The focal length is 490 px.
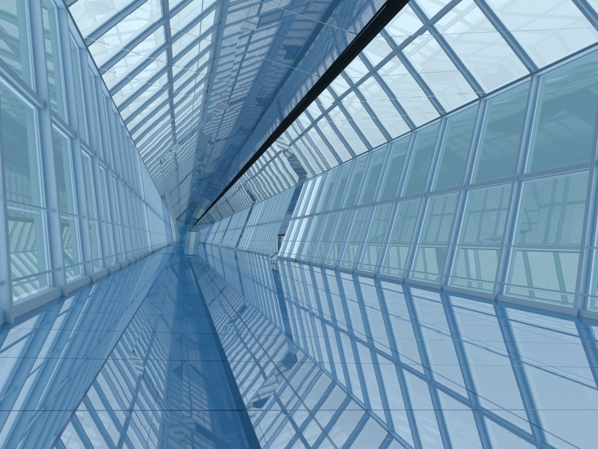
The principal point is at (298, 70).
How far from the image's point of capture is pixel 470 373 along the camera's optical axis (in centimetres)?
316

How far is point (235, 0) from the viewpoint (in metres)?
6.94

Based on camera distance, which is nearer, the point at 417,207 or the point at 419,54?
the point at 419,54

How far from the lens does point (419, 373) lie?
3.09 m

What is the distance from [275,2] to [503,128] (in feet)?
134

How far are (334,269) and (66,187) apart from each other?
10052 millimetres

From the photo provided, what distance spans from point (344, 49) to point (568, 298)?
136 ft

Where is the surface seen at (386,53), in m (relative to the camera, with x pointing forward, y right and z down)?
(7.82, 1.38, -0.26)

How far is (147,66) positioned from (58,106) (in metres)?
14.9

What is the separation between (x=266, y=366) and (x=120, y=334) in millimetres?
1343

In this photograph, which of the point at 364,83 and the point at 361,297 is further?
the point at 364,83

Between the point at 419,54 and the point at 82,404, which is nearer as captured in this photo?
the point at 82,404

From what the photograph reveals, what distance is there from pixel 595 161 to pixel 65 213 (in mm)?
7982

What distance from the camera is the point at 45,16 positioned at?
99.3 ft

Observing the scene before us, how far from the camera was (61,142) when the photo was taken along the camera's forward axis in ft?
67.7

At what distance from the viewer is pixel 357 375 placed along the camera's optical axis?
296 centimetres

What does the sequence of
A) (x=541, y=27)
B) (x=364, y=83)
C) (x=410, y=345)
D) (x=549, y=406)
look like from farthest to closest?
(x=364, y=83)
(x=541, y=27)
(x=410, y=345)
(x=549, y=406)

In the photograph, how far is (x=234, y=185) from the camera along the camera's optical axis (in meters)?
26.9

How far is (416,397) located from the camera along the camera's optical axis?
101 inches

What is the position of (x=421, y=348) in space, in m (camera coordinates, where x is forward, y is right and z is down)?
(3.90, 0.96, 2.19)

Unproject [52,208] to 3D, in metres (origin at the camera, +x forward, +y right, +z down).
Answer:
(6.00, -2.99, 1.67)

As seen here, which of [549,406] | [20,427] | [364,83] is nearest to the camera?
[20,427]

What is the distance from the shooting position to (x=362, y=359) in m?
3.37
